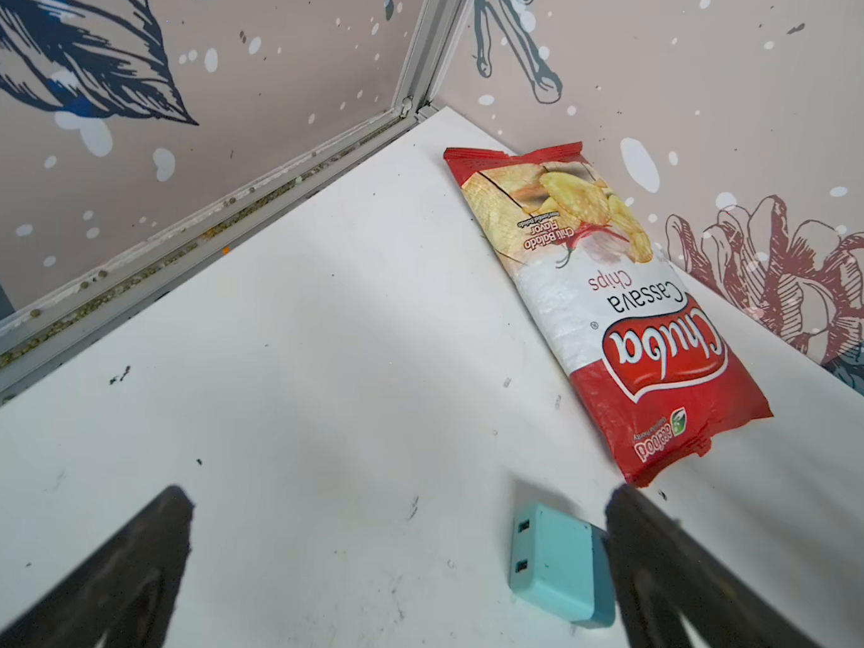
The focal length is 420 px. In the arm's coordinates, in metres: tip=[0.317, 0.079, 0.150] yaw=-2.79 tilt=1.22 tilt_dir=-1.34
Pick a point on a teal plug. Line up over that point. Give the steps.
Teal plug: pixel (559, 577)
Going straight down, the gripper lands at: (289, 592)
Error right in the image ≈ 0.124 m
Error up in the image ≈ 0.005 m
Image right, in the arm's axes = (cos(yaw), sin(yaw)) = (cos(-2.79), sin(-2.79)) = (-0.939, -0.344)
Image up, in the arm's axes = (-sin(yaw), cos(yaw)) = (0.344, -0.939)
Move = error right · image right + error up · image up = 0.124 · (-0.939, -0.344) + 0.005 · (0.344, -0.939) = (-0.115, -0.047) m
Target = tip + move = (0.317, 0.079) + (-0.115, -0.047) = (0.202, 0.032) m
Distance to move = √((-0.115)² + (-0.047)²) = 0.124 m
Lined up before moving (within 0.02 m)? 0.124 ≥ 0.02, so no
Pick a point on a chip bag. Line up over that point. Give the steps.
Chip bag: pixel (664, 386)
Going straight down, the gripper lands at: (289, 592)
Error right in the image ≈ 0.238 m
Error up in the image ≈ 0.113 m
Image right, in the arm's axes = (cos(yaw), sin(yaw)) = (cos(-2.79), sin(-2.79)) = (-0.939, -0.344)
Image up, in the arm's axes = (-sin(yaw), cos(yaw)) = (0.344, -0.939)
Move = error right · image right + error up · image up = 0.238 · (-0.939, -0.344) + 0.113 · (0.344, -0.939) = (-0.185, -0.188) m
Target = tip + move = (0.317, 0.079) + (-0.185, -0.188) = (0.132, -0.109) m
Distance to move = √((-0.185)² + (-0.188)²) = 0.264 m
Lined up before moving (within 0.02 m)? 0.264 ≥ 0.02, so no
